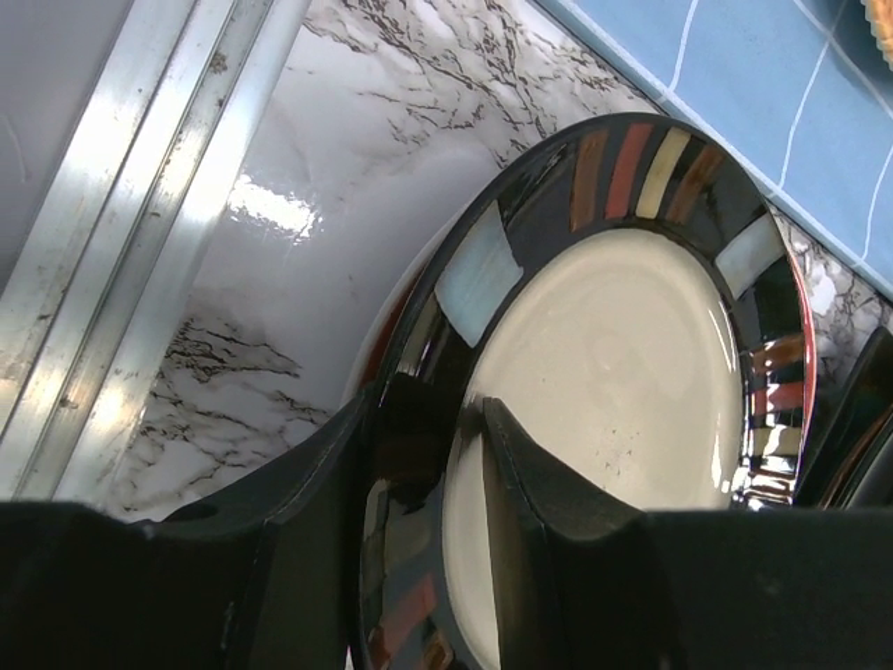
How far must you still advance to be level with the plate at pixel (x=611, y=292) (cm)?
4.8
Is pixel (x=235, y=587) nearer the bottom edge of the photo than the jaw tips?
yes
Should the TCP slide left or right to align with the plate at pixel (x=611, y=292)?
right
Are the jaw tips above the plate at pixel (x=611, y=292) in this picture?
no
